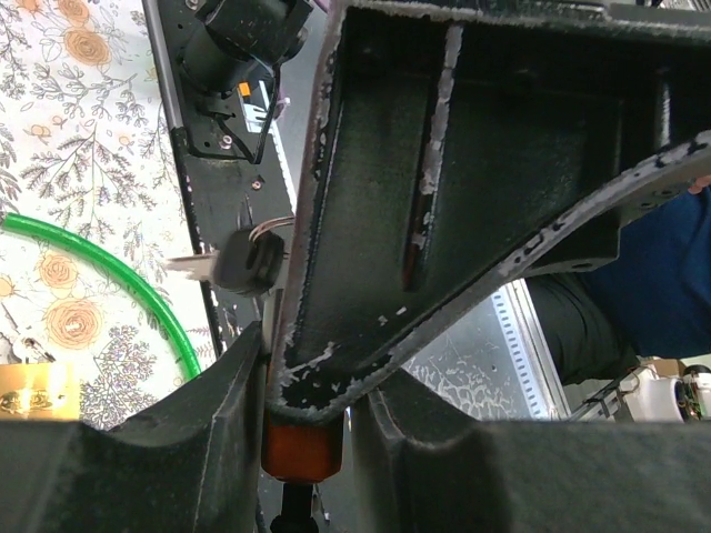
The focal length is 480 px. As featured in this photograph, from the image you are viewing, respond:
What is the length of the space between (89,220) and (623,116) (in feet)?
1.250

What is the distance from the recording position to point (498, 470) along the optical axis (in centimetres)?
3.5

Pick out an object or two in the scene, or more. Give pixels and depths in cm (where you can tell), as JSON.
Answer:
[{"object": "green cable", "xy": [110, 272]}, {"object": "padlock", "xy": [30, 389], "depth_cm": 29.0}]

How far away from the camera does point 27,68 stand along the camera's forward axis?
373mm

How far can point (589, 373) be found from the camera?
945mm

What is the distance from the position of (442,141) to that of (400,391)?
4.8cm

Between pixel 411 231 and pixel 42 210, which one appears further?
pixel 42 210

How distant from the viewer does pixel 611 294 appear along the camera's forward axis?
0.972 m

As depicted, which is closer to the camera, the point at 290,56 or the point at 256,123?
the point at 290,56

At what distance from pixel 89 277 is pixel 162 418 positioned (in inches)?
13.04

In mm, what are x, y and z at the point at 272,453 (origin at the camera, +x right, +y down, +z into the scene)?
(-18, 40, 100)

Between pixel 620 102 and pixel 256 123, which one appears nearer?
pixel 620 102

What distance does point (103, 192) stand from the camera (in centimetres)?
38.3

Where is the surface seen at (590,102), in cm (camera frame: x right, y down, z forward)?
(4.6, -3.2, 9.7)

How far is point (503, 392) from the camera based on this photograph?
2.232 ft

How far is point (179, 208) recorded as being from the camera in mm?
428

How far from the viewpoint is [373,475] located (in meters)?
0.075

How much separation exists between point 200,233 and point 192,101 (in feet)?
0.456
